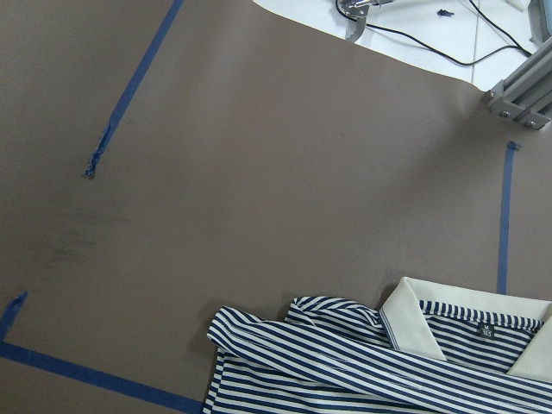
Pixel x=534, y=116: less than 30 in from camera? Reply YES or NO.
YES

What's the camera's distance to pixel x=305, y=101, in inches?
16 in.

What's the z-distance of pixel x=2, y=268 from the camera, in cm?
I'd say 31 cm.

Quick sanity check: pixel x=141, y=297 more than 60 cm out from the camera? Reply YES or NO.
NO

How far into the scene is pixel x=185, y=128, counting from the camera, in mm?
381 mm.

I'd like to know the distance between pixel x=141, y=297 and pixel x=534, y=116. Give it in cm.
It's about 45 cm.

